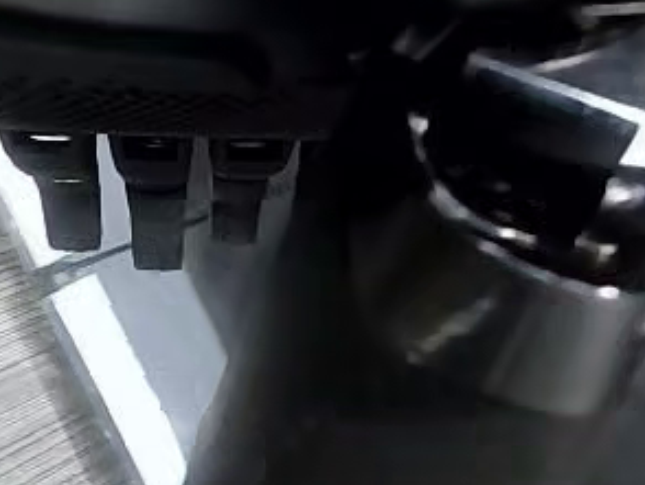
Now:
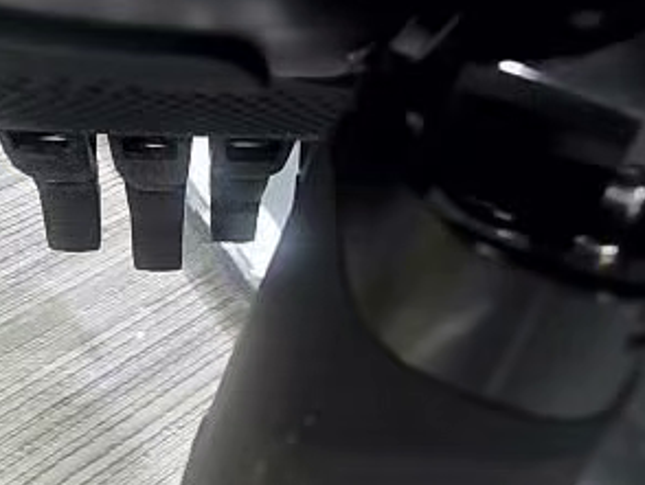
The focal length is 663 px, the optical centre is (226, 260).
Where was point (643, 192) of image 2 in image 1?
on the gripper
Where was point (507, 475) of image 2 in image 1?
on the gripper
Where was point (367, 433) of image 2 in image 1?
on the gripper
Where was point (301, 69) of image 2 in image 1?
on the gripper
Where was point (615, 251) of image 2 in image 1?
on the gripper
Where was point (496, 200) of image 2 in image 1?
on the gripper
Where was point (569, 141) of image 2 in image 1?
on the gripper
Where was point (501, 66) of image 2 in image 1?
on the gripper
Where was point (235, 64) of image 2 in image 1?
on the gripper
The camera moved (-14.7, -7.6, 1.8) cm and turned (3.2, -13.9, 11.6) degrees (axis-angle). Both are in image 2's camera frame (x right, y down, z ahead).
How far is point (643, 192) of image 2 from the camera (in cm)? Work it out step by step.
Match in image 1: it moves with the camera, so can't triangulate
Depth by eye ≈ 6.3 cm
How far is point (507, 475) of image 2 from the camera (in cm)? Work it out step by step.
Match in image 1: it moves with the camera, so can't triangulate
Depth by eye ≈ 6.1 cm
